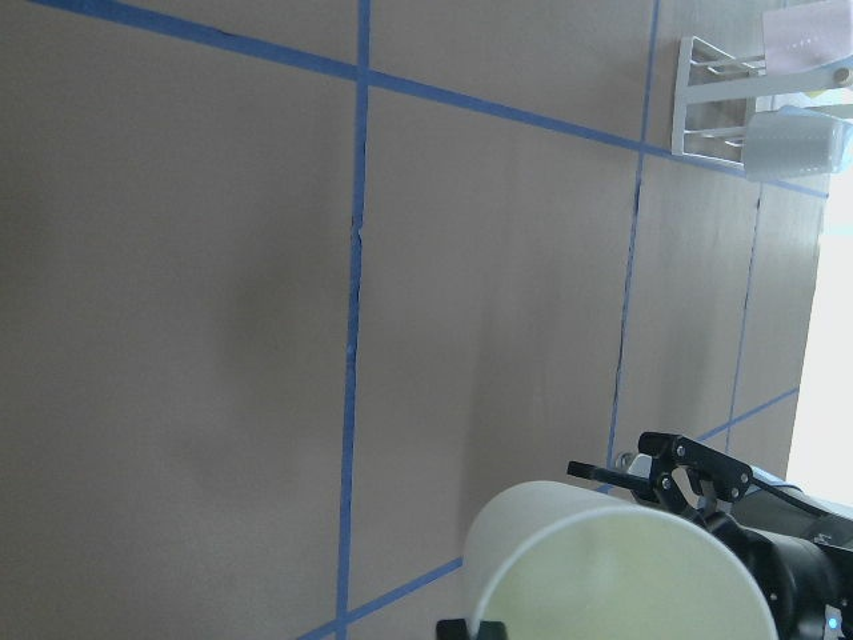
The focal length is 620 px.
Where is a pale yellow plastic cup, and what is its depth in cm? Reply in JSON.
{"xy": [567, 563], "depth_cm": 23.3}
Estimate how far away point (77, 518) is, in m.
0.322
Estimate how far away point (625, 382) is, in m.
0.734
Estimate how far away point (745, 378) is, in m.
1.041
